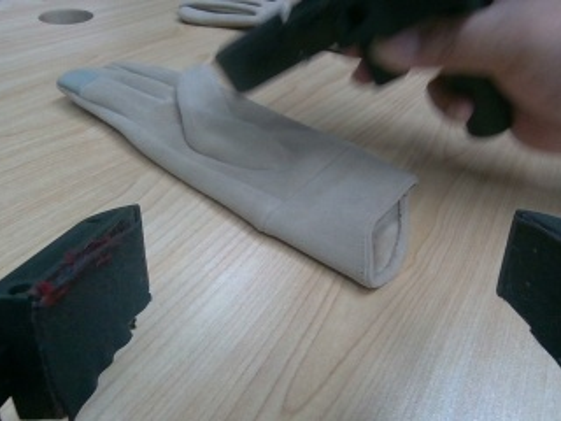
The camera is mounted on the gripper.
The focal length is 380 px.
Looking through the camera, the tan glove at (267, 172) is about 0.200 metres away.
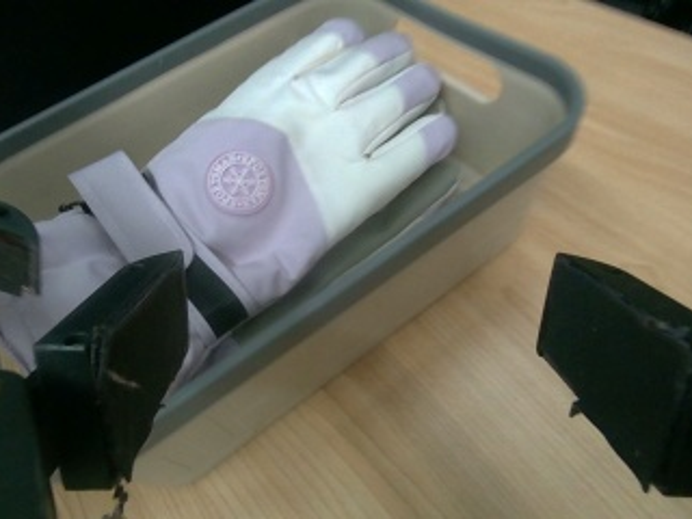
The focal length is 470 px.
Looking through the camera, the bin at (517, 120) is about 0.244 metres away.
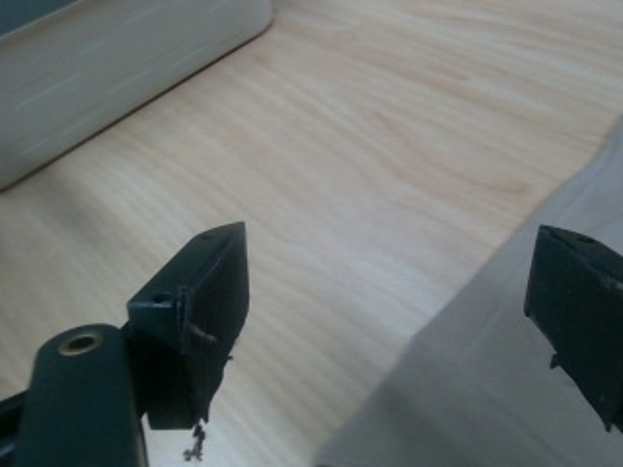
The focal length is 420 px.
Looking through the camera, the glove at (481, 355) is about 0.157 metres away.
